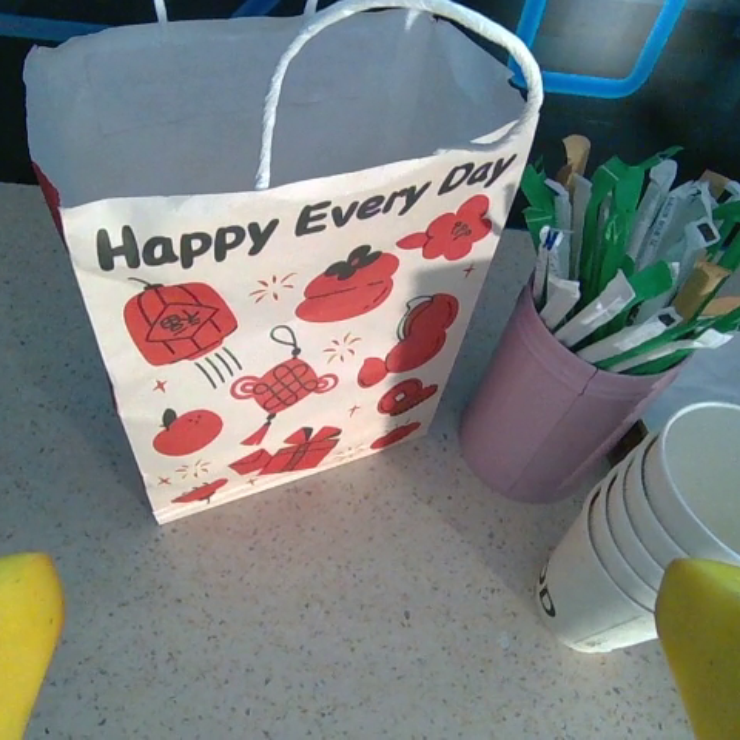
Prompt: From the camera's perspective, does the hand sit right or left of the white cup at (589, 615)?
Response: Left.

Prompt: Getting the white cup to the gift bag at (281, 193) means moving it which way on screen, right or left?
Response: Left.

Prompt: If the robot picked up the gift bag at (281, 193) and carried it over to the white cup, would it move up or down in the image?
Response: Down.

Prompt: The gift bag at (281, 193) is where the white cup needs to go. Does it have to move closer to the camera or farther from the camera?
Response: Closer.

